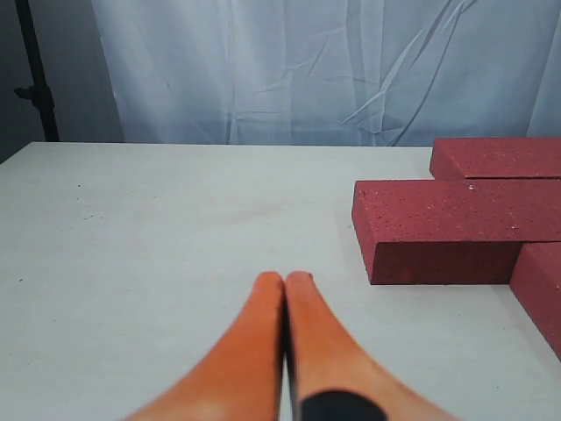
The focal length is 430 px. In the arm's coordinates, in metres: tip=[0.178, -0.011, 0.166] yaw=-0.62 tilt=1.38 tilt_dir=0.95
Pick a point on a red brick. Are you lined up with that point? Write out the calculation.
Red brick: at (536, 276)
Going straight down, the gripper lands: below the picture
Gap right in the picture: about 0.220 m
Gap up in the picture: about 0.188 m
Picture right, in the arm's axes = (cos(yaw), sin(yaw)) = (cos(-0.62), sin(-0.62)) = (0.814, -0.581)
Picture up, in the arm's axes = (-sin(yaw), cos(yaw)) = (0.581, 0.814)
Move = gap right * picture right + gap up * picture up = 0.220 * (0.814, -0.581) + 0.188 * (0.581, 0.814) = (0.288, 0.025) m
Target = tip + move = (0.178, -0.011) + (0.288, 0.025) = (0.466, 0.014) m
Distance to move = sqrt(0.288^2 + 0.025^2) = 0.289 m
Lined up (within 0.02 m)? 0.289 >= 0.02, so no
